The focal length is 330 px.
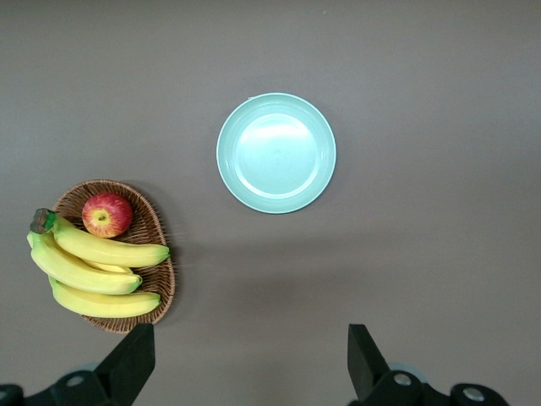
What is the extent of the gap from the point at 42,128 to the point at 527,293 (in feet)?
2.979

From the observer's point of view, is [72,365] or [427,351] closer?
[427,351]

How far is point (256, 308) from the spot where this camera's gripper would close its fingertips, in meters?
0.453

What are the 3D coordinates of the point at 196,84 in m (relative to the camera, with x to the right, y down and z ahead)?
(-0.130, -0.208, 0.556)

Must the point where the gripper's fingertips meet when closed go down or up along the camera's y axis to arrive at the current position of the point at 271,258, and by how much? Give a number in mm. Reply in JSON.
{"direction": "down", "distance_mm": 30}

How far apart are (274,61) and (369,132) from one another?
199 millimetres

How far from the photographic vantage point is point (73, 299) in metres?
0.548

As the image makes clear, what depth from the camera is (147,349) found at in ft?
0.470

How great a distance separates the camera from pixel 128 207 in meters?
0.552

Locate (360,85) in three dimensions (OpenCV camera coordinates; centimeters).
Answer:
(14.5, -20.2, 54.2)

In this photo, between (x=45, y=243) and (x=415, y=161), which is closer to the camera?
(x=45, y=243)

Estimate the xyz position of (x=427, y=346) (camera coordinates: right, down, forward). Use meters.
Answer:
(0.280, 0.254, 0.591)

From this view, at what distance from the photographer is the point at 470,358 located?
23.22 inches

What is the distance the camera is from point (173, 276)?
570 millimetres

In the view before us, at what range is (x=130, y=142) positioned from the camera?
574 mm

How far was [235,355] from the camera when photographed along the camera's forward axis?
614 mm

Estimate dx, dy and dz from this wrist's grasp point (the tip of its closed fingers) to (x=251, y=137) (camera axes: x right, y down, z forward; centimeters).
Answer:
(-2.6, -17.9, 39.1)

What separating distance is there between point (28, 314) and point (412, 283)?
726 millimetres

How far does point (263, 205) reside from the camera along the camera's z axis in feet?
1.827

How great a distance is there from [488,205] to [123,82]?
66.0cm

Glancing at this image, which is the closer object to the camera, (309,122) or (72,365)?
(309,122)

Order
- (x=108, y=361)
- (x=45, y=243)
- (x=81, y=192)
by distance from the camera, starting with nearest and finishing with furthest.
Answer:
(x=108, y=361) < (x=45, y=243) < (x=81, y=192)

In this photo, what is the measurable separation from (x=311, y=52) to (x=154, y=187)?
35.6 centimetres

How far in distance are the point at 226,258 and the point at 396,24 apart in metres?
0.485

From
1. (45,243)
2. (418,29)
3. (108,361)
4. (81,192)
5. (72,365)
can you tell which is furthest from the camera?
(72,365)

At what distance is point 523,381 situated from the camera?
589mm

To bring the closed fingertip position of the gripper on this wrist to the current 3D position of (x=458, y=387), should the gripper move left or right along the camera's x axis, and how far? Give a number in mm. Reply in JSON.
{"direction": "right", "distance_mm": 67}
